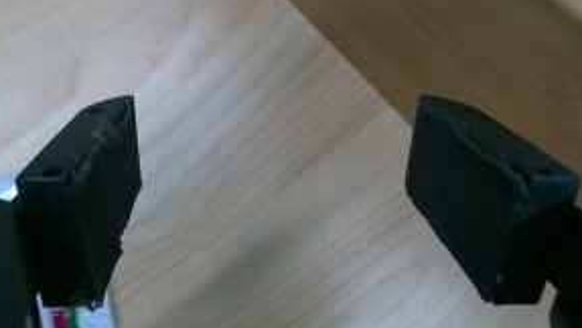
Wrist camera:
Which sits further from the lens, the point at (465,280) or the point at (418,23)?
The point at (465,280).
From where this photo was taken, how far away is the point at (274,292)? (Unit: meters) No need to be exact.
0.14m.
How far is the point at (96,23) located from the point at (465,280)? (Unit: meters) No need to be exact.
0.16m.
